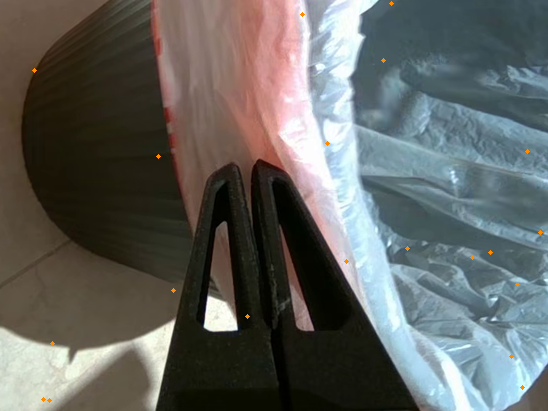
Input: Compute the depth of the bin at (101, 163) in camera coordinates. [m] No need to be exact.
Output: 0.25
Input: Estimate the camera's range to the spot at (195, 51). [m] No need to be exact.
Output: 0.13
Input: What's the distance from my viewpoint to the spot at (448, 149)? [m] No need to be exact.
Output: 0.31
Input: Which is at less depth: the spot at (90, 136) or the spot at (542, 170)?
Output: spot at (90, 136)
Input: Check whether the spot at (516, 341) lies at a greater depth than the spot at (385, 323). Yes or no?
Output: yes
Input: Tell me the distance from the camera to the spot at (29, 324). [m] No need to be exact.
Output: 0.33
